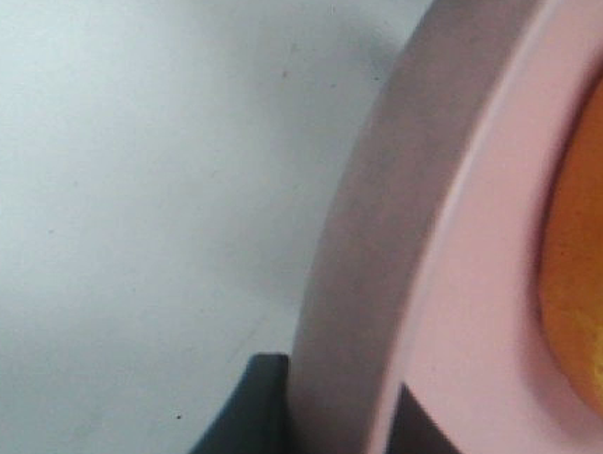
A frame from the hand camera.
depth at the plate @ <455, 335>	5.4 inches
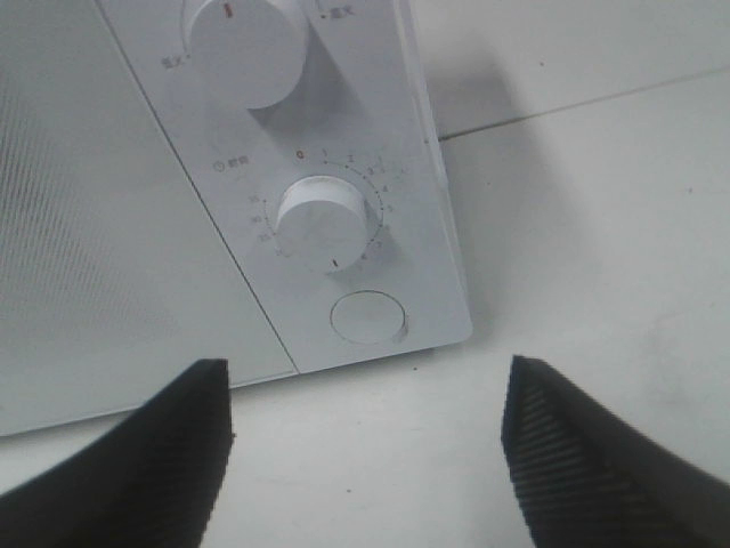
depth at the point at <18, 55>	8.1 inches
